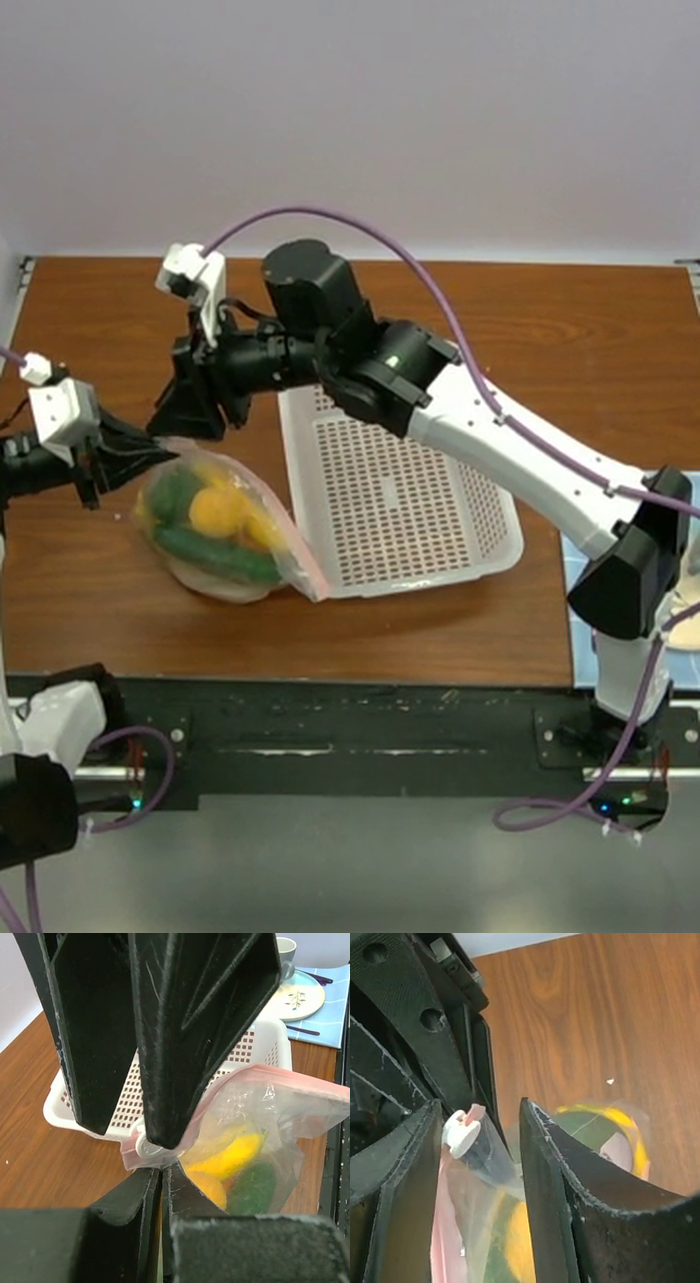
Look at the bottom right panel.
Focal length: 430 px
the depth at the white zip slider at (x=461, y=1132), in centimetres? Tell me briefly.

15.5 cm.

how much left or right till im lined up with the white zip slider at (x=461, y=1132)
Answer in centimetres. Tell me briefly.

0.7 cm to the left, roughly.

